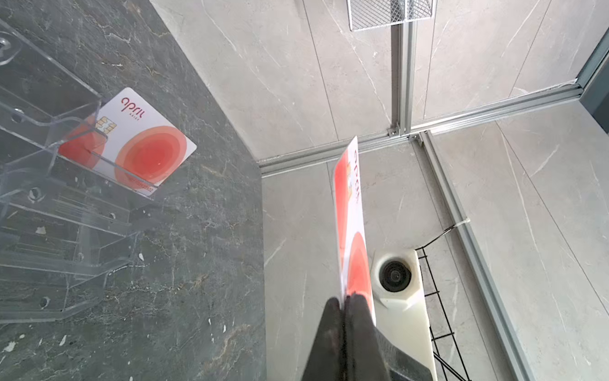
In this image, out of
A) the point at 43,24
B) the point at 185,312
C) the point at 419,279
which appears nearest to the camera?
the point at 419,279

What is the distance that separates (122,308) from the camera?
33.8 cm

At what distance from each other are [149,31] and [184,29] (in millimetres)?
104

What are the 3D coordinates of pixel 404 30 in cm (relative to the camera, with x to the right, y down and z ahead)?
(19.6, -29.3, 54.8)

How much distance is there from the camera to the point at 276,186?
0.90 meters

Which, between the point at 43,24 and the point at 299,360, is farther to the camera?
the point at 299,360

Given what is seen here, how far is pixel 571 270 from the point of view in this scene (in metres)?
0.61

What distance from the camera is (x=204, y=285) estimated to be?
0.49 meters

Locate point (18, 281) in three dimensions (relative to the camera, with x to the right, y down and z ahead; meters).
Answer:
(-0.195, 0.056, 0.252)

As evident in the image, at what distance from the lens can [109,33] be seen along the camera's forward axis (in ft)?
1.22

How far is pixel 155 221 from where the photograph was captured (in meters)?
0.40

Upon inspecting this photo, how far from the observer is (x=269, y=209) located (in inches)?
34.33

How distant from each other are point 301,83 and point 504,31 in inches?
18.53

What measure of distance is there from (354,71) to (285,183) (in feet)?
1.20

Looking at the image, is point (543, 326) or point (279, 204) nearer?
point (543, 326)

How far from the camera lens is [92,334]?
303 millimetres

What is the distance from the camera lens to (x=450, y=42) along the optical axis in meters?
0.60

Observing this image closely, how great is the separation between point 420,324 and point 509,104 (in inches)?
32.90

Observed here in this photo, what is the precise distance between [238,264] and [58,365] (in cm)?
34.9

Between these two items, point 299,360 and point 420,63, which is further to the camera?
point 299,360

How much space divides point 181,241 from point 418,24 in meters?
0.55

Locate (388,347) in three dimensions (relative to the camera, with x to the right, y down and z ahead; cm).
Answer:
(4.7, 7.9, 17.4)

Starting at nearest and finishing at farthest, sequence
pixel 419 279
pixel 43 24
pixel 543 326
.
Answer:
pixel 419 279 < pixel 43 24 < pixel 543 326
